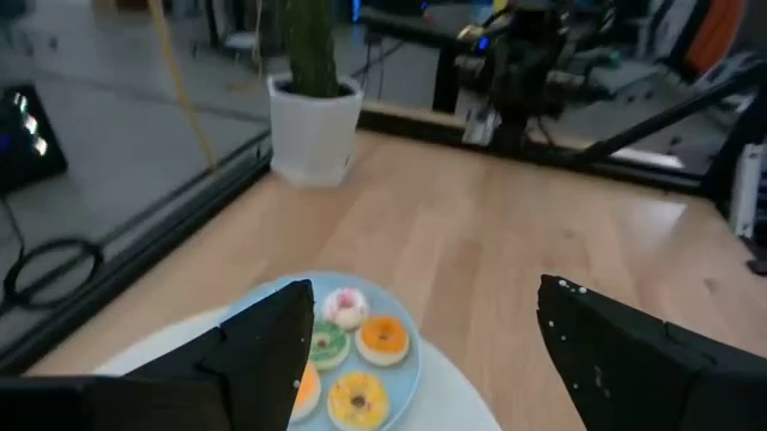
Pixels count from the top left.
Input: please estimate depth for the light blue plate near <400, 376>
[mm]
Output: Estimated at 338 mm.
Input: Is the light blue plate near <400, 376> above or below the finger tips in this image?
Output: In the image, the light blue plate near <400, 376> is below the finger tips.
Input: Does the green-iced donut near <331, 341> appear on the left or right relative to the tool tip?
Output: Left, as far as I can tell.
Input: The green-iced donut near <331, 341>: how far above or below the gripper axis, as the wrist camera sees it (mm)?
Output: Should be 167 mm down.
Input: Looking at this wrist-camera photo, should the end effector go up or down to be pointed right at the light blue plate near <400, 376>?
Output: Direction: down.
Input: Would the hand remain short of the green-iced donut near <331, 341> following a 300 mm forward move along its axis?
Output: no
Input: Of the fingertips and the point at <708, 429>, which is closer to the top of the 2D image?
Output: The fingertips are closer to the top edge than the point at <708, 429>.
